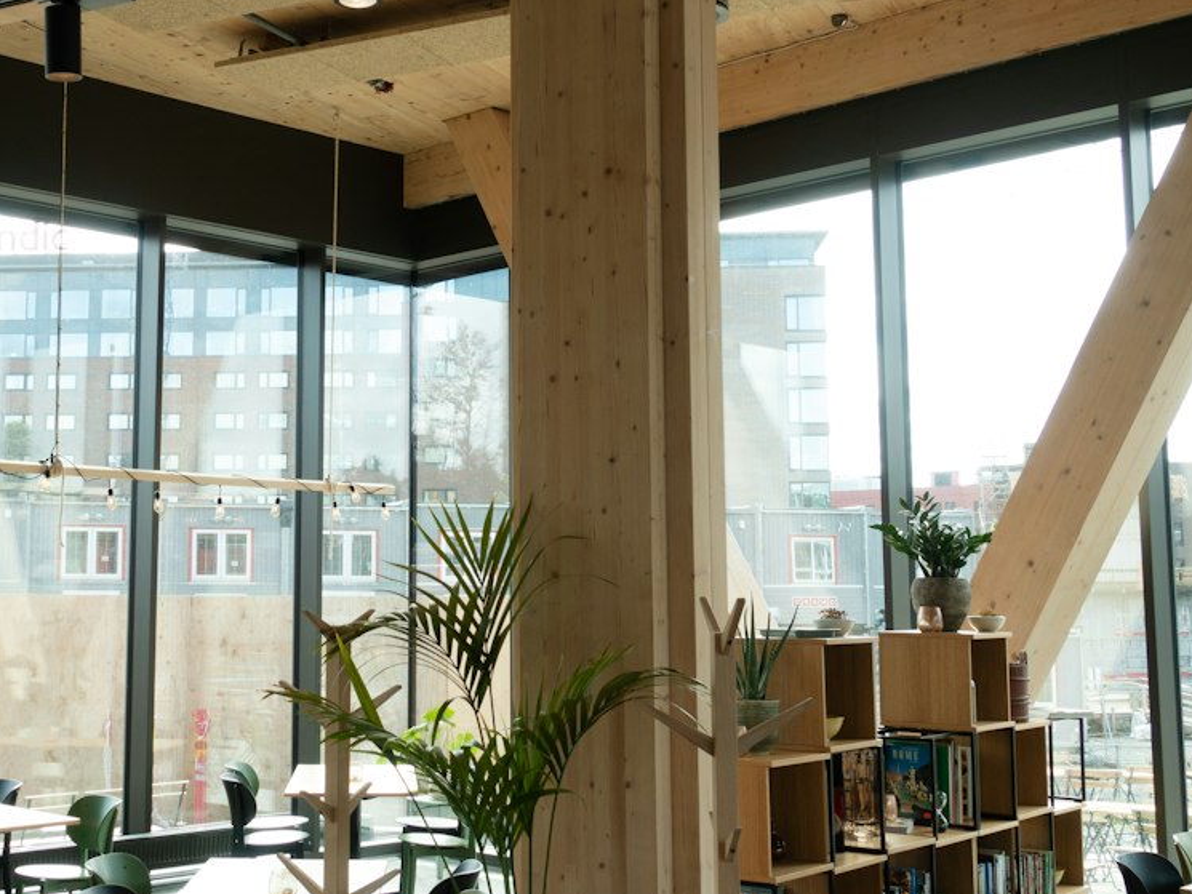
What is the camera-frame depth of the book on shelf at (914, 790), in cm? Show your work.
Edges: (910, 735), (912, 832)
Actual size parallel to the image plane ~ 38.3 cm
Size in pixels = sqrt((912 - 910)**2 + (832 - 735)**2) = 97 px
Focal length ~ 1620 px
Depth = focal length * actual size / size in pixels = 1620 * 38.3 / 97 = 639.6 cm
